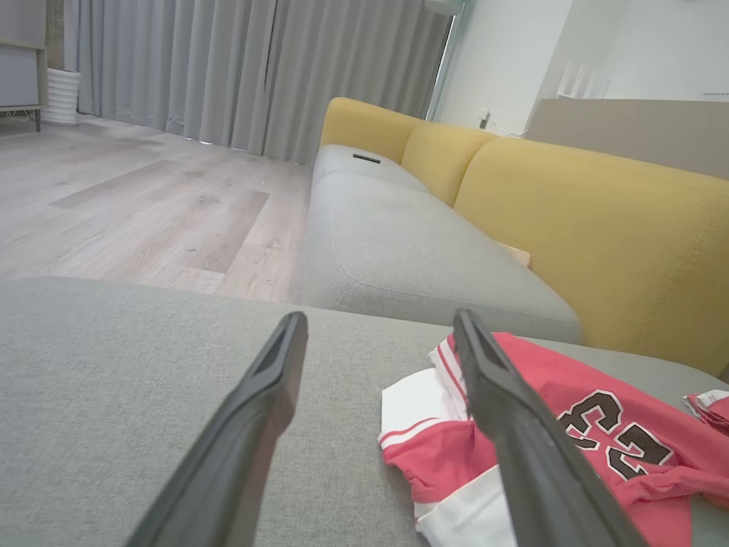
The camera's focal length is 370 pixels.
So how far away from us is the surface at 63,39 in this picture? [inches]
102.0

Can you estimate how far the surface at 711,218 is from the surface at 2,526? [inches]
37.7

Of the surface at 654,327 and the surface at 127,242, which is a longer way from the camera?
surface at 127,242

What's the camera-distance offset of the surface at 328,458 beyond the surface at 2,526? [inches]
3.0

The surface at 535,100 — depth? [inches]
70.5

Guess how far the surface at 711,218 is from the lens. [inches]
25.0

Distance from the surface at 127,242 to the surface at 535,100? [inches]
73.6

